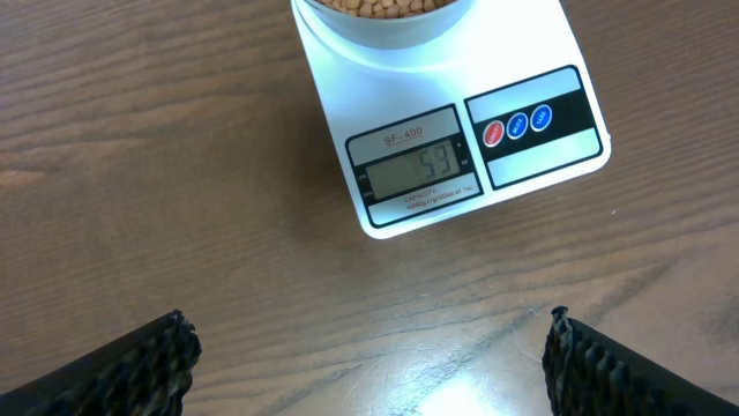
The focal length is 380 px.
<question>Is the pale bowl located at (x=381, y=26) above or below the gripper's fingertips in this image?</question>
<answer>In the image, the pale bowl located at (x=381, y=26) is above the gripper's fingertips.</answer>
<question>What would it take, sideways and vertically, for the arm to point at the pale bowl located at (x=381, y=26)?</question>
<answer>Shift 0.5 centimeters to the right and 7.2 centimeters up.</answer>
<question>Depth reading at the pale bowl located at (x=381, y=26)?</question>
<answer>17.3 centimeters or so.</answer>
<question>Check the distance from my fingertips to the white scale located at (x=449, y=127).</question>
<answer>The gap is 15.2 centimeters.</answer>
